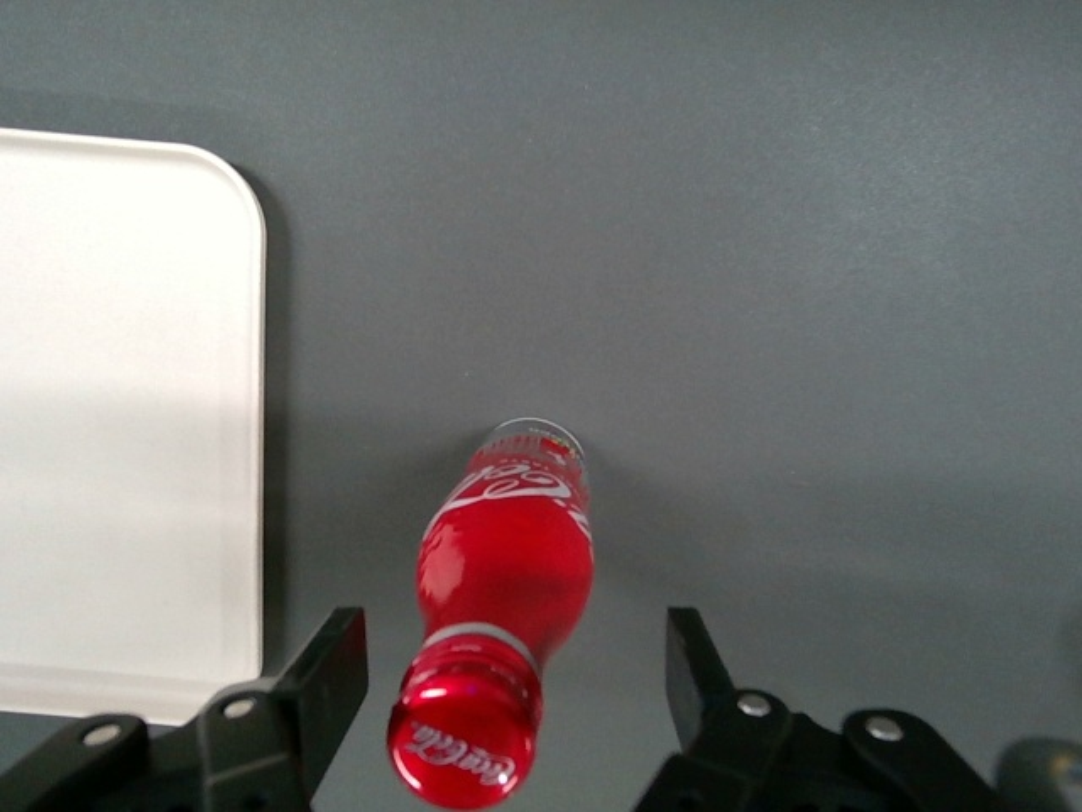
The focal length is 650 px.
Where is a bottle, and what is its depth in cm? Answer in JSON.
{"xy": [504, 565], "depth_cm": 16.4}
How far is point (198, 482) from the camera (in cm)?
30.1
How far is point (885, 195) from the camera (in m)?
0.280
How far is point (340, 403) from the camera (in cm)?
29.6
